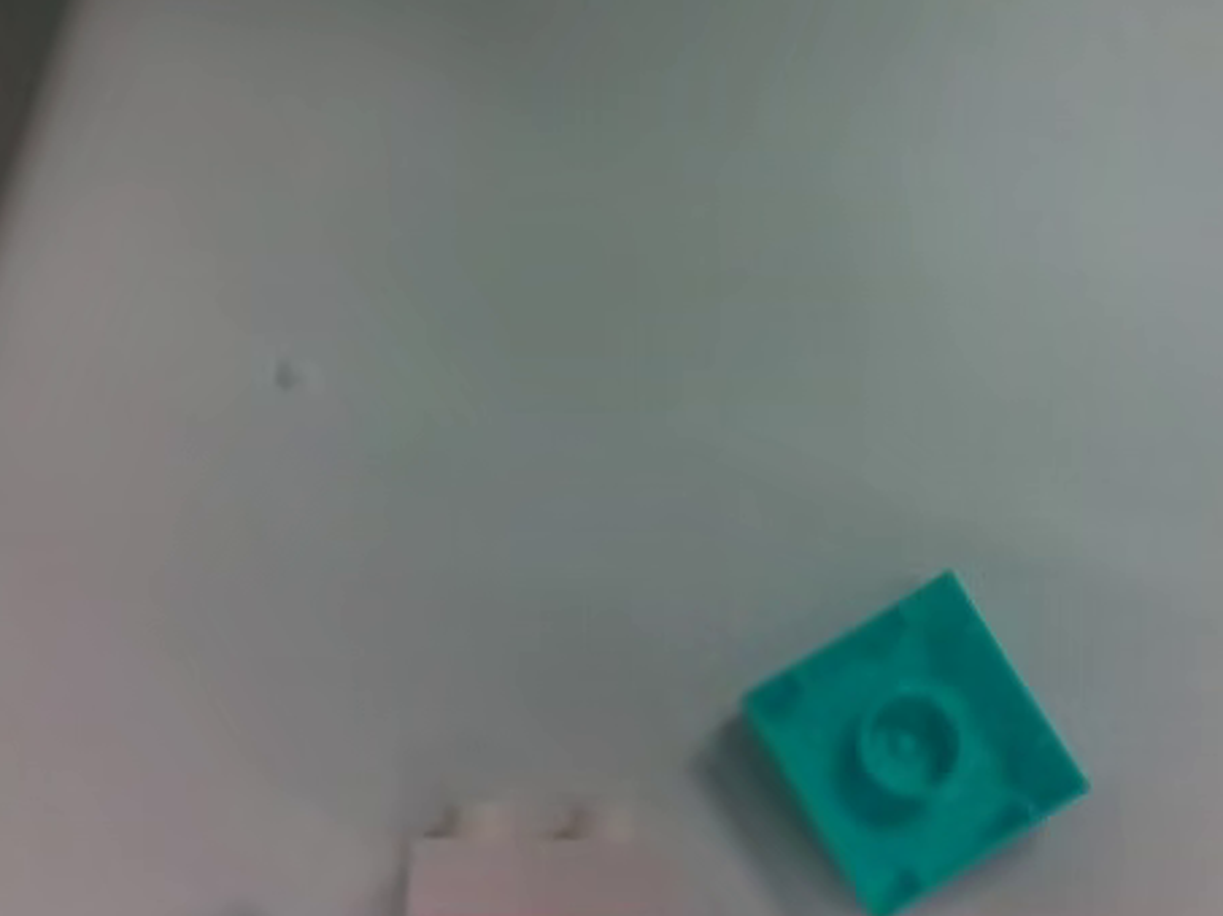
Operator: To move the teal block at 908,736 away from the middle of the image, do I slide it right or left?
Robot: right
Operator: Would it be wrong to say the teal block at 908,736 is in the left half of the picture?
Robot: yes
